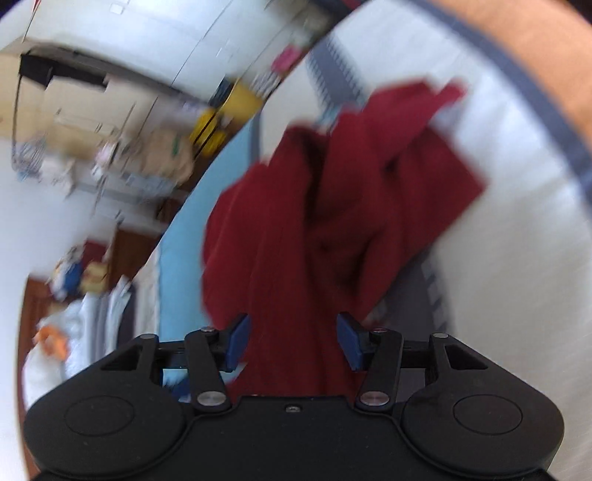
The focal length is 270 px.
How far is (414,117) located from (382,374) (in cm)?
15.7

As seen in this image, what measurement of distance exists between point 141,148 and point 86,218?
67.3 centimetres

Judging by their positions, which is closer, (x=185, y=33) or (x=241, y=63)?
(x=185, y=33)

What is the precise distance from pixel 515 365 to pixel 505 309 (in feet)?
0.11

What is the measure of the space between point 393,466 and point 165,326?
1.955ft

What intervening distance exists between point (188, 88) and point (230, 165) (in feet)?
4.82

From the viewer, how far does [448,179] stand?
15.0cm

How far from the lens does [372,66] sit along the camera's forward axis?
234mm

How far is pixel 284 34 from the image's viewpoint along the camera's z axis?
129.6 cm

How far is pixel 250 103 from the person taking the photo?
1312mm

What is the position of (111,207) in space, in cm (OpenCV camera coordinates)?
(-139.9, -35.2, 176.0)

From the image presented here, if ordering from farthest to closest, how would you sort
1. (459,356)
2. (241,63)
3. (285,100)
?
(241,63) > (285,100) > (459,356)

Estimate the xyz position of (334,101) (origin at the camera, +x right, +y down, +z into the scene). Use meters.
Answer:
(0.045, -0.166, 0.266)

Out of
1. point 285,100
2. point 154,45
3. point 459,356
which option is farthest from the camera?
point 154,45

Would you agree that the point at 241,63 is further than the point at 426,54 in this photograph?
Yes

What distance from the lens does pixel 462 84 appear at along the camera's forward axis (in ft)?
0.50

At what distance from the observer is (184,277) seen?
0.49 metres

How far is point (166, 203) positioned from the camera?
1845 mm

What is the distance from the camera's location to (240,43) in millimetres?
1284

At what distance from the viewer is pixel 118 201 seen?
5.990 ft

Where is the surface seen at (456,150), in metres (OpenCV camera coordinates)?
(0.111, -0.070, 0.153)

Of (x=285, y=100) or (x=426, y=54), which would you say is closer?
(x=426, y=54)

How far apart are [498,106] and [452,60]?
0.233 feet
